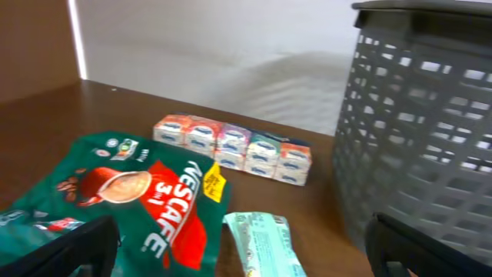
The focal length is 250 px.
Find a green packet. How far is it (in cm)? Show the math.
Pixel: (258, 228)
Endpoints: (239, 254), (290, 236)
Apparent span = √((290 - 239)² + (254 - 236)²) = 54 px
Actual span ≈ 6.0 cm
Distance from the camera = focal length · actual span / apparent span = 250 · 6.0 / 54 = 27.8 cm
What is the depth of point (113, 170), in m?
0.276
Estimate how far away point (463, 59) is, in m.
0.180
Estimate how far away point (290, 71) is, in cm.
57.2
